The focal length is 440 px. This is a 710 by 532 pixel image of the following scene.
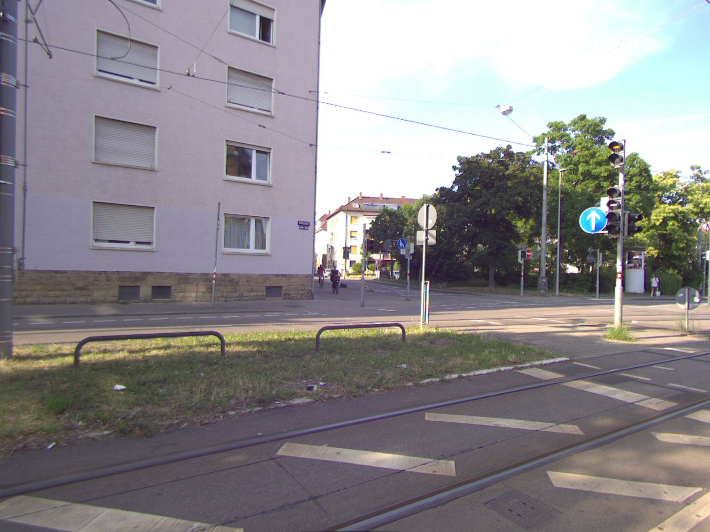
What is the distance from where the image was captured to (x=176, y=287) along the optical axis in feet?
54.9

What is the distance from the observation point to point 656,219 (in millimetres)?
42035

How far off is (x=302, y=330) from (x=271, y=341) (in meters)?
1.12

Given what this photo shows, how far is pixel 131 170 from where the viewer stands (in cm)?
1585

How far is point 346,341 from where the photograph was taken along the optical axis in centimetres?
775

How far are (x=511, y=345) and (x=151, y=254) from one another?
44.1 ft

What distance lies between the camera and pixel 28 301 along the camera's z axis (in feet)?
46.0

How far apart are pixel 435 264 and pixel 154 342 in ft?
123

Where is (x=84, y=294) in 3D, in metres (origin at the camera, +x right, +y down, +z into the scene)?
(-9.39, 0.96, 15.13)

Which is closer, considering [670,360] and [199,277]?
[670,360]

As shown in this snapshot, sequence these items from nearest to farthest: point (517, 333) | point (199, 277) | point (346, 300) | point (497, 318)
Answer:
point (517, 333)
point (497, 318)
point (199, 277)
point (346, 300)

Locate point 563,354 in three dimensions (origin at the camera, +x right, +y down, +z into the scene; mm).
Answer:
(3643, 1485, 7625)

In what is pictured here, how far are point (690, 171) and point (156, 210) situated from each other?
157 feet

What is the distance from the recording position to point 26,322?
410 inches

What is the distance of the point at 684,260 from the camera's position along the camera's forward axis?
42.7 m

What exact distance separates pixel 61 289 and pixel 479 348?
14052 mm

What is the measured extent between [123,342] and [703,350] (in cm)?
1105

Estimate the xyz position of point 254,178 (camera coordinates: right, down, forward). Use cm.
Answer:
(-425, -356, 1856)

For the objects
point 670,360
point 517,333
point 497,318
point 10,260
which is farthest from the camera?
point 497,318

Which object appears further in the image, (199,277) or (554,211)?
(554,211)

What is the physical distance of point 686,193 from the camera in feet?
134

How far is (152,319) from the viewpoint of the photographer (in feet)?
37.1

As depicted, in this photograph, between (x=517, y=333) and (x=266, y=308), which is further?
(x=266, y=308)
